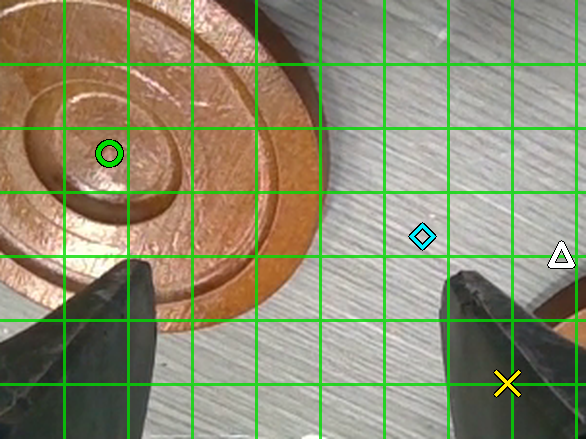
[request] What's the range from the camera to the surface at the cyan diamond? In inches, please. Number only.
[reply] 8.4
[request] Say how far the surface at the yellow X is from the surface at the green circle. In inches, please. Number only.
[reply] 5.3
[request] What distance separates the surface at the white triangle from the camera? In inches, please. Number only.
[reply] 8.2
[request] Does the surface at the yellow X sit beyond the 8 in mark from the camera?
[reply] no
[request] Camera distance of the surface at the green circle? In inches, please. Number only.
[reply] 8.2
